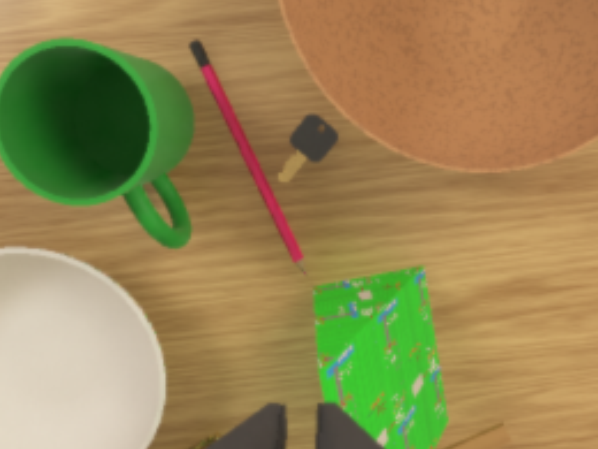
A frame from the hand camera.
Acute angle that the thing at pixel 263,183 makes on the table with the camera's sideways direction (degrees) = 65
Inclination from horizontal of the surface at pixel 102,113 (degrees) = 0
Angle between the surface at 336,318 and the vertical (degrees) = 0
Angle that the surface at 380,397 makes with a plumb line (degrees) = 24
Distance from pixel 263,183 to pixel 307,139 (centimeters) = 4
